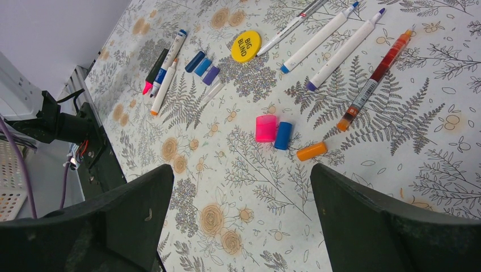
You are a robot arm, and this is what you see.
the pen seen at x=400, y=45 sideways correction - right by 15.5 centimeters
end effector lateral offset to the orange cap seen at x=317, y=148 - right by 8.0 centimeters
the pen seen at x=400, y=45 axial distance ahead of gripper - 14.1 centimeters
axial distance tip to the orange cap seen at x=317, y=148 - 7.5 centimeters
